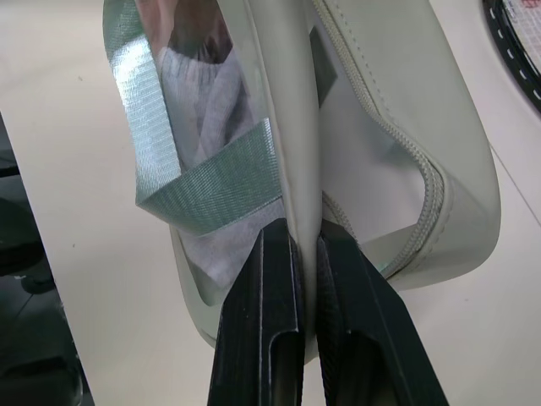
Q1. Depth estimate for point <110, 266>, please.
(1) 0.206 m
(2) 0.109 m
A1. 1

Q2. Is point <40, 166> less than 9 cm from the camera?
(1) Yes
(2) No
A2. 2

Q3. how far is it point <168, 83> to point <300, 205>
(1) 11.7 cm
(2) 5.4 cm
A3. 1

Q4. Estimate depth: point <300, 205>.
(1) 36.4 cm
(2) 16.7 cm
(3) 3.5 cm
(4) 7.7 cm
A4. 4

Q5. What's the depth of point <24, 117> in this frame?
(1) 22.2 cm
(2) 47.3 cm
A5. 1

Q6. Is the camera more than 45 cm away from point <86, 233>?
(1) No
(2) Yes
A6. 1

